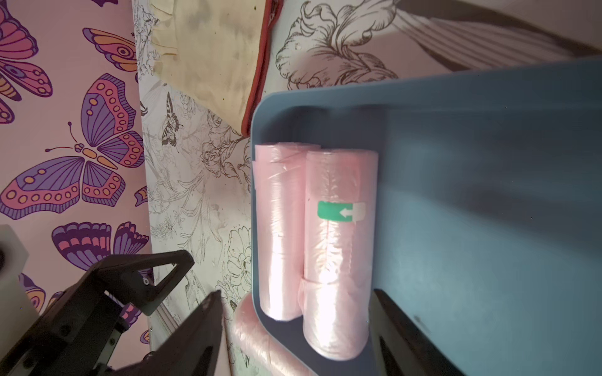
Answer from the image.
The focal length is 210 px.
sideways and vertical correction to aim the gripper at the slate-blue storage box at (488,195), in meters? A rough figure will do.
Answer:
right: 0.10 m; up: 0.03 m
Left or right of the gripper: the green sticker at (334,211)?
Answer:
right
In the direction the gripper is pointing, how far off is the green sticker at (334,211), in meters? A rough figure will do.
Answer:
approximately 0.04 m
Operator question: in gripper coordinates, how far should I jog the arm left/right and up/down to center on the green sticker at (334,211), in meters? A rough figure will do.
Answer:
right: 0.02 m; up: 0.02 m
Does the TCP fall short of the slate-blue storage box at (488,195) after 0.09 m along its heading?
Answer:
no
